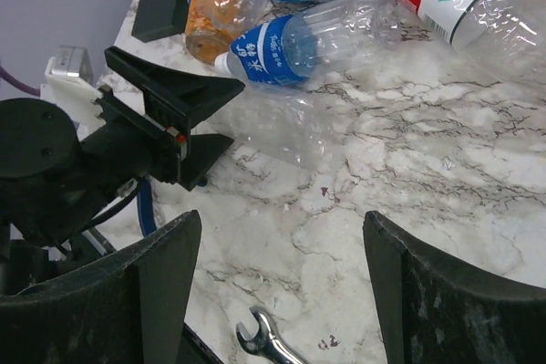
Fingertips to the blue label at (258, 48): how far?
9.9 inches
gripper axis vs the bottle at (339, 35): inside 2 inches? Write 1 for yes and 0 for no.
0
Can you tell how far the bottle at (339, 35) is from the camera?
13.8 inches
